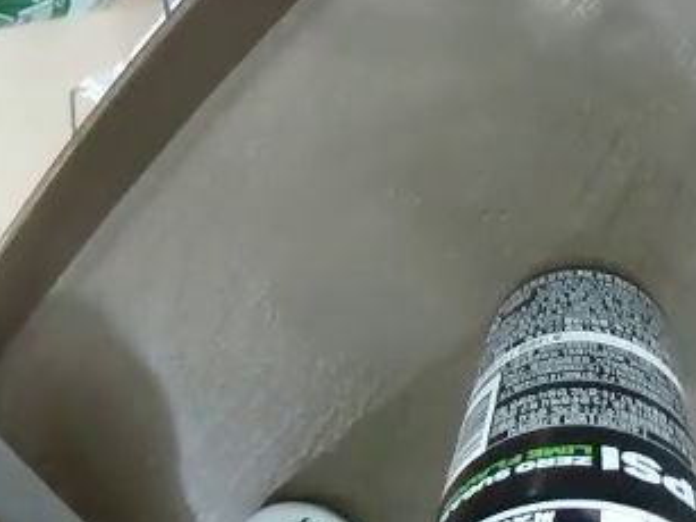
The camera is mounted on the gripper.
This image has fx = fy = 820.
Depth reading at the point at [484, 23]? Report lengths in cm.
25.1 cm.
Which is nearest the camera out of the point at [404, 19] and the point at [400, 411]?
The point at [404, 19].
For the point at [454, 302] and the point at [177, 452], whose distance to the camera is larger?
The point at [177, 452].
